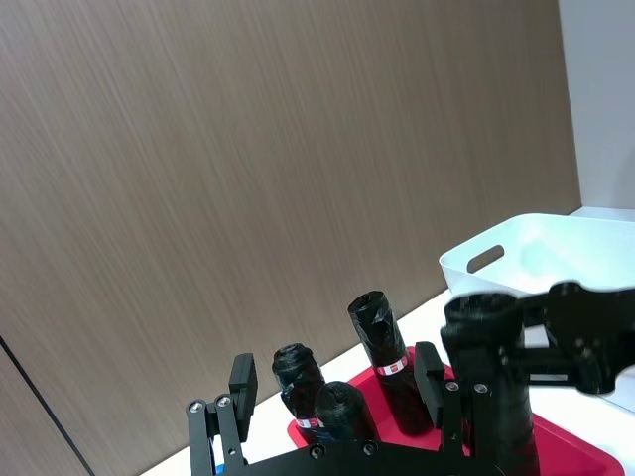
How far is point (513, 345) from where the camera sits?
9.84 inches

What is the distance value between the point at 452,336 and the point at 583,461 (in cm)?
15.5

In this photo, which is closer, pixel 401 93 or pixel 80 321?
pixel 80 321

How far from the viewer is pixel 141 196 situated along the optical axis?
0.472m

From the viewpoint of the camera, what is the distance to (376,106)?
1.952ft

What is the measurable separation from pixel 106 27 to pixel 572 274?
2.308ft

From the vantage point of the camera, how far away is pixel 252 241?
0.540m

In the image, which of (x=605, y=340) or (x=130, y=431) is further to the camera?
(x=130, y=431)

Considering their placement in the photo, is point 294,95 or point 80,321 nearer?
point 80,321

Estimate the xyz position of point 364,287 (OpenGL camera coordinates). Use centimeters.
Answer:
(7.3, -8.7, -63.0)

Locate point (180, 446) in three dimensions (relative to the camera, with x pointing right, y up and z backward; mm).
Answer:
(-191, -292, -531)

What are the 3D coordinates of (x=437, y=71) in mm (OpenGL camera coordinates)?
(192, 263, -633)

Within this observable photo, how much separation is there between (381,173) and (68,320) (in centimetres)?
46.7

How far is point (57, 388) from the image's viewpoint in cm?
45.8

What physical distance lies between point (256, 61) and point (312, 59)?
8.1 centimetres

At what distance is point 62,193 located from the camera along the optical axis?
43.7cm

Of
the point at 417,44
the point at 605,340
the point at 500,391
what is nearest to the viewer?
the point at 605,340

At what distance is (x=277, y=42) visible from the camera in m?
0.518

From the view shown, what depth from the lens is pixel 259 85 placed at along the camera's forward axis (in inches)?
20.30

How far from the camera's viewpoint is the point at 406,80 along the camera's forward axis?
611mm

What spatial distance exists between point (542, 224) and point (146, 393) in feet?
2.025

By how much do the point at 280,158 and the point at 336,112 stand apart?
0.363 ft

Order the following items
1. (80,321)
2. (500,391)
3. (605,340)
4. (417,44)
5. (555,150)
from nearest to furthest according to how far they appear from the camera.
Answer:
1. (605,340)
2. (500,391)
3. (80,321)
4. (417,44)
5. (555,150)
